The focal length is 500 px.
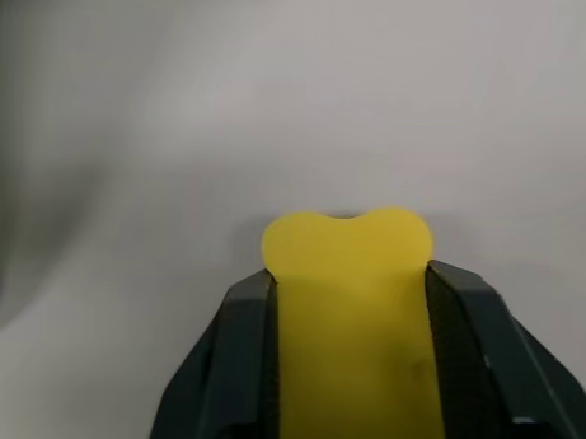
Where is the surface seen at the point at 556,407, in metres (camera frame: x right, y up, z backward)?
(0.033, -0.024, -0.061)

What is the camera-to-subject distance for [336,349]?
3.53 inches

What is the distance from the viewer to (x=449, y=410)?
7.7 cm

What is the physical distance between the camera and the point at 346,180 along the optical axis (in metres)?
0.117

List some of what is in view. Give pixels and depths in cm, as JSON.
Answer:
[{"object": "yellow eraser", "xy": [348, 314], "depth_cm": 9.1}]

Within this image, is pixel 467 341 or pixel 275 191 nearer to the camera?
pixel 467 341

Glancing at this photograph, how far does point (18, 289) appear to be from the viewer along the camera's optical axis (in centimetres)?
10.9

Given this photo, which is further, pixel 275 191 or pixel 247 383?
pixel 275 191

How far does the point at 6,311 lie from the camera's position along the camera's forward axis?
10.8 cm

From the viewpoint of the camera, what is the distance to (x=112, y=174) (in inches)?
4.59

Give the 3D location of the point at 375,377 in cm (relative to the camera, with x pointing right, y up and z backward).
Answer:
(1.5, -2.8, -8.8)

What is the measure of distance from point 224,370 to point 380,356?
0.112ft

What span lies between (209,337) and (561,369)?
0.161 ft

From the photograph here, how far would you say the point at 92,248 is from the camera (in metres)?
0.112

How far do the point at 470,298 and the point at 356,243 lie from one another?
0.026 meters

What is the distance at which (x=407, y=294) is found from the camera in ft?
0.304

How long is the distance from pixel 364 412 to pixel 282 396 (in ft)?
0.048
